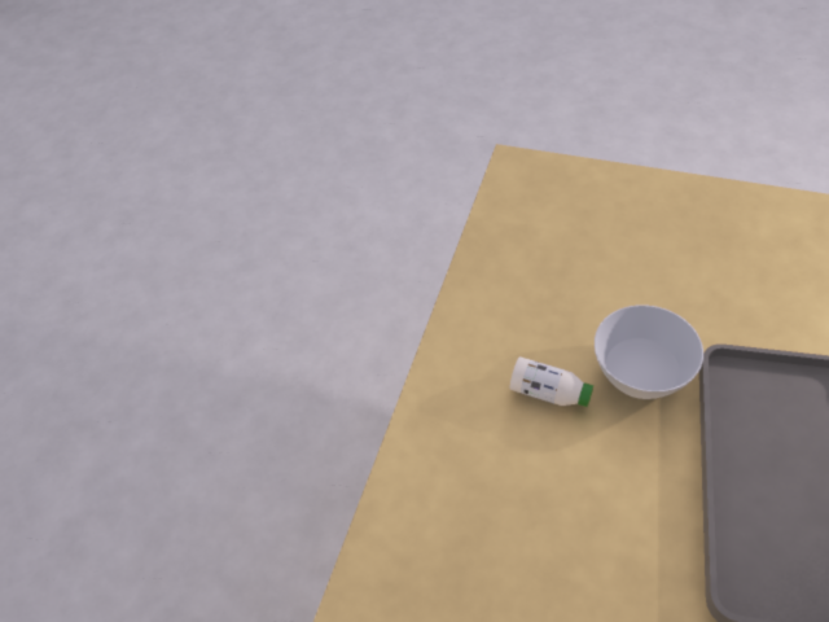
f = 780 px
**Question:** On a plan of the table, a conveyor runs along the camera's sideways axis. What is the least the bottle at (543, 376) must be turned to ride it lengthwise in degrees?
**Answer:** 23

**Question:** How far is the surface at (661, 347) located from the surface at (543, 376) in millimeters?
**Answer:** 184

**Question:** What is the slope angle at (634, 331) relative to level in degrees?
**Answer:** 62

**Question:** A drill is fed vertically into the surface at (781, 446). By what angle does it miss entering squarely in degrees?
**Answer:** 0

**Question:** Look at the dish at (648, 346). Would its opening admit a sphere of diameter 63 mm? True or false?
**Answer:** True.

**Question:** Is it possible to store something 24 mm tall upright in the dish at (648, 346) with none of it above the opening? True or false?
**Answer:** True.

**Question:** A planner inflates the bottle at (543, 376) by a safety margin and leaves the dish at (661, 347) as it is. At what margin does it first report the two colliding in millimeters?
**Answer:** 20

